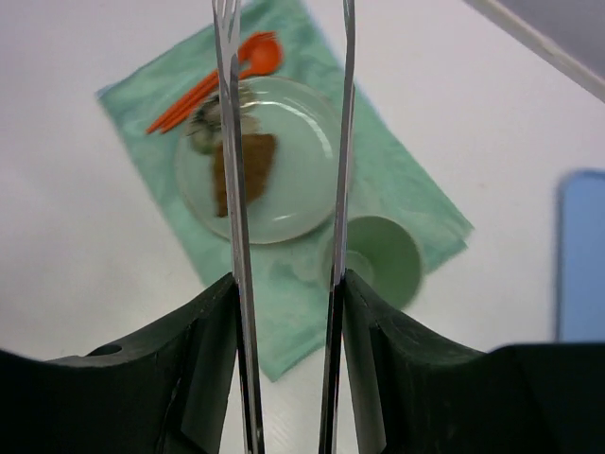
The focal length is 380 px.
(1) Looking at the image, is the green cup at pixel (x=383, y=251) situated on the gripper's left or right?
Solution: Right, I think.
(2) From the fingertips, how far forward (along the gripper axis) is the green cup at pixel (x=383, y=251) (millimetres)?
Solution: 135mm in the pointing direction.
